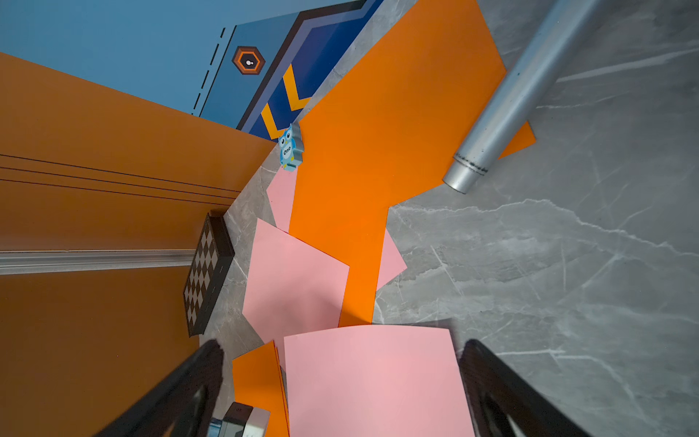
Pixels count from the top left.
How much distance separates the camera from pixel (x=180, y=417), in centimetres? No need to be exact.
8 centimetres from the camera.
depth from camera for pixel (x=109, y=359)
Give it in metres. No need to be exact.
Close to 0.67 metres.
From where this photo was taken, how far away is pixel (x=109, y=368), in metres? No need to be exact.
0.66 metres from the camera.
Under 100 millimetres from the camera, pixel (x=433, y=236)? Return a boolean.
False
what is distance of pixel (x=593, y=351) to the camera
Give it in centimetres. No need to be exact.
Pixel (x=593, y=351) sits about 17 centimetres away.
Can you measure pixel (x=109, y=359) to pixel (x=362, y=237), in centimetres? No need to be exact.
The distance is about 82 centimetres.
